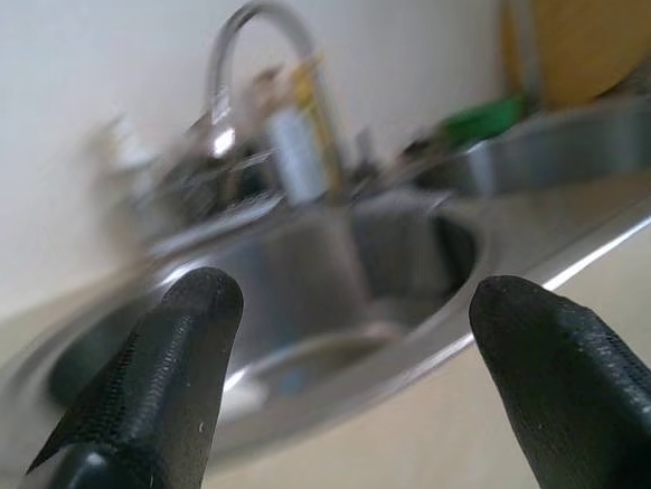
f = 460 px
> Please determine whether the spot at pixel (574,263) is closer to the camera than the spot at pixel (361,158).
yep
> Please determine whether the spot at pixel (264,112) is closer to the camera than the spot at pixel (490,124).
yep
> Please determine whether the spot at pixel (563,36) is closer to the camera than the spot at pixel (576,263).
nope
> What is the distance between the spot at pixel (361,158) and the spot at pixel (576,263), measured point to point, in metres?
~0.539 m
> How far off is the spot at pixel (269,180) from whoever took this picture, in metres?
~0.615 m
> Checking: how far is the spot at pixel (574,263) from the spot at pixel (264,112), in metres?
~0.493 m
